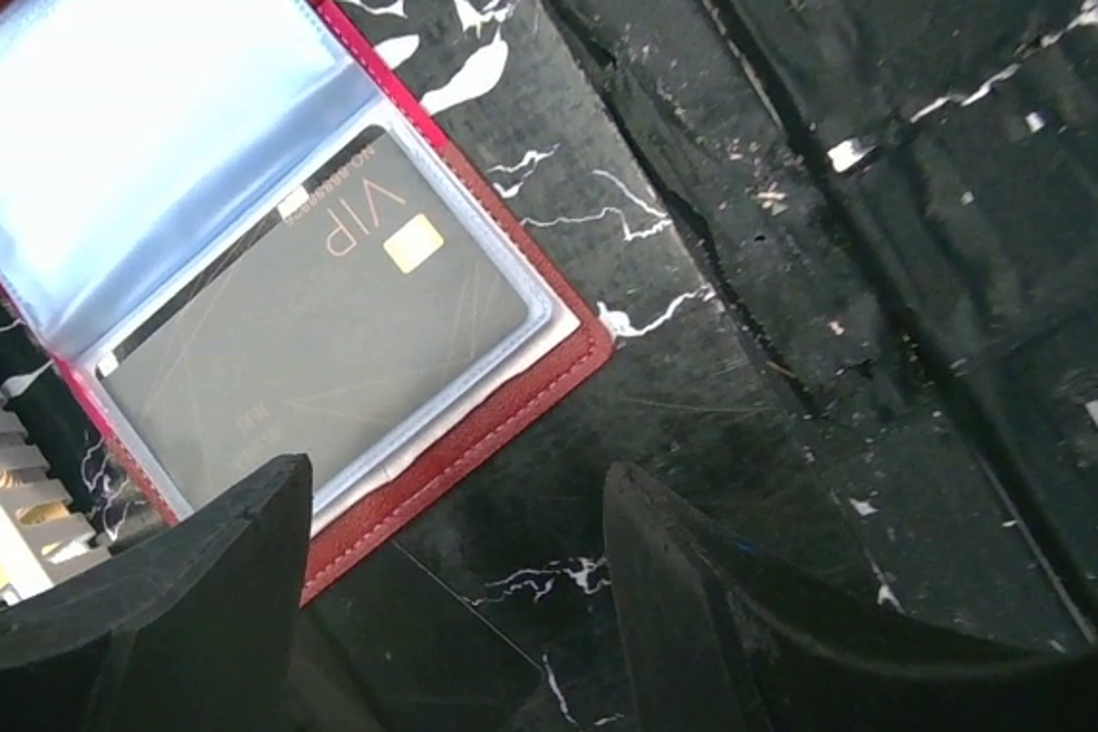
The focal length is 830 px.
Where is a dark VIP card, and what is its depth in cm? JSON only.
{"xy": [348, 308], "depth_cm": 17.9}
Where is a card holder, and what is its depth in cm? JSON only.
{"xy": [321, 120], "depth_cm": 17.9}
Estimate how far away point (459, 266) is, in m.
0.18
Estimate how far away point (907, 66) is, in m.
0.17
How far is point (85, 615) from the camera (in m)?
0.08
